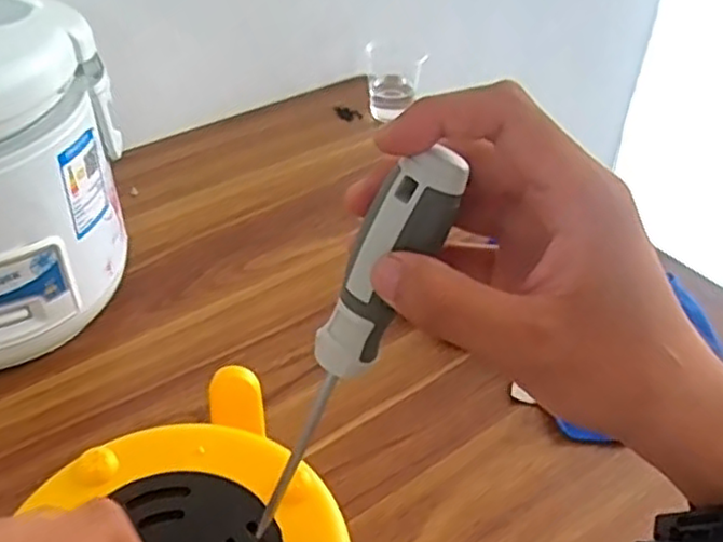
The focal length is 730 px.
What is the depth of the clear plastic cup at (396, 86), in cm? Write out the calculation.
Edges: (385, 40), (385, 122)
True span: about 9.6 cm
Apparent span = 122 - 40 = 82 px
Depth = focal length * true span / apparent span = 730 * 9.6 / 82 = 85.5 cm
